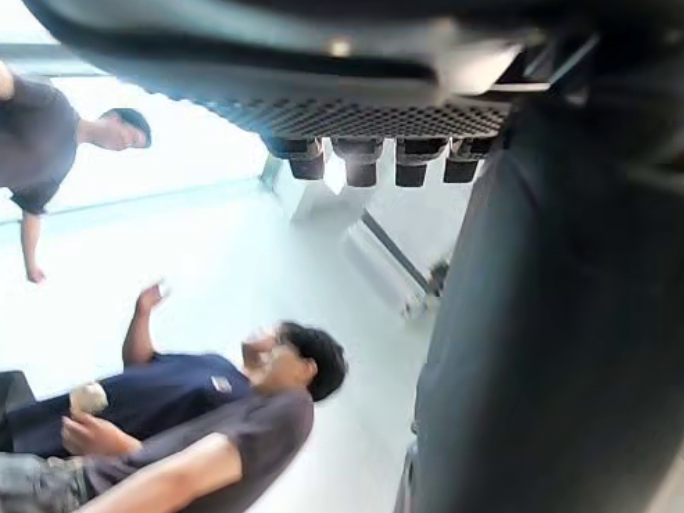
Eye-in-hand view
1. Along the viewing direction, how far away is the spot at pixel (419, 64) (cm)? Return JSON.
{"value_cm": 4.8}
2. Calculate the distance from the spot at pixel (536, 25) to the spot at pixel (518, 426). Measure in cm. Return JSON.
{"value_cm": 5.4}
3. Give me the depth of the spot at pixel (550, 501). Measure in cm. Return JSON.
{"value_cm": 6.2}
4. Out of the spot at pixel (473, 454) and the spot at pixel (536, 25), which one is the farther away? Return JSON.
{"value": "spot at pixel (473, 454)"}
